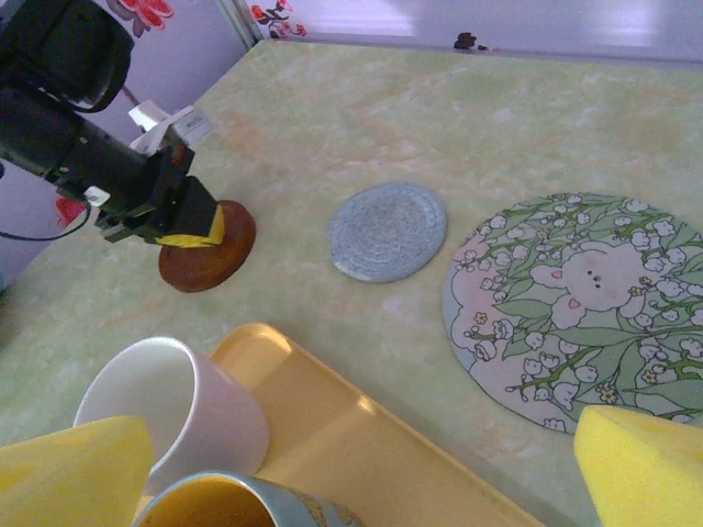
Input: How wide is the grey woven coaster at column 389, row 230 from the gripper's point of view?
Output: 4.1 inches
Input: how far away is the white cup at column 205, row 423 from the round teal bear-print coaster at column 572, row 304
Output: 9.4 inches
Input: Is it the round teal bear-print coaster at column 572, row 304 or the white cup at column 205, row 423 that's closer to the camera?
Output: the white cup
Input: Checking: how far is the grey woven coaster at column 389, row 230 from the brown wooden coaster at column 191, row 269?
Output: 7.6 inches
